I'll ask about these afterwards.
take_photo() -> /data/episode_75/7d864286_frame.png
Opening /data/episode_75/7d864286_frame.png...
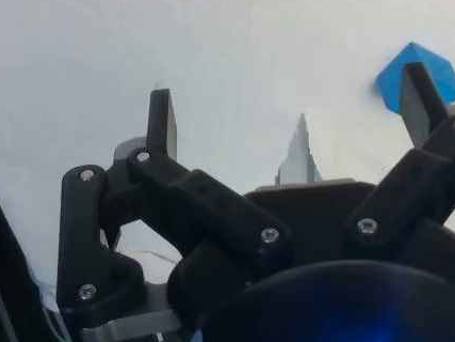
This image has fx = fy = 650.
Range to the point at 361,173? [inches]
Around 29.6 inches
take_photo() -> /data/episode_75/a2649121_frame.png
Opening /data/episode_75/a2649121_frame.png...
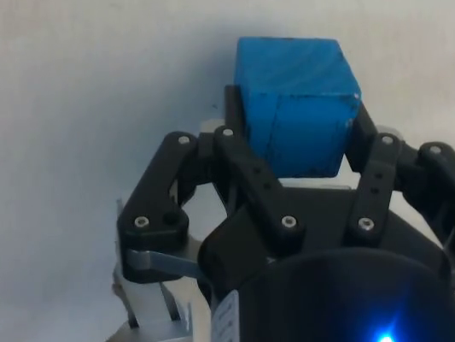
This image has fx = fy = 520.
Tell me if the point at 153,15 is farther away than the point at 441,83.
No
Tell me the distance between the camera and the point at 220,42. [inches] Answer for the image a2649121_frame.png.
Around 12.3 inches
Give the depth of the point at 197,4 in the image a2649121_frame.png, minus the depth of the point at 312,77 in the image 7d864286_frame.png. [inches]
-14.2 inches
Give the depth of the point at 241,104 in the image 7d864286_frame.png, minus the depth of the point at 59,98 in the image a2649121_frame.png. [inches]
14.0 inches
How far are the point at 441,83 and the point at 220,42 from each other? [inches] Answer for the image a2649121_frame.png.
Around 6.0 inches
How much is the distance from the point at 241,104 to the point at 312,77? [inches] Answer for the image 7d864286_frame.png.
Around 3.1 inches
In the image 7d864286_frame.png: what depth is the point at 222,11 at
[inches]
Around 23.6 inches
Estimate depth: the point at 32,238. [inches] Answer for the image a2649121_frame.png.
Around 15.7 inches
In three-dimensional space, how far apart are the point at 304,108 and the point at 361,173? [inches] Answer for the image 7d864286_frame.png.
Around 4.8 inches
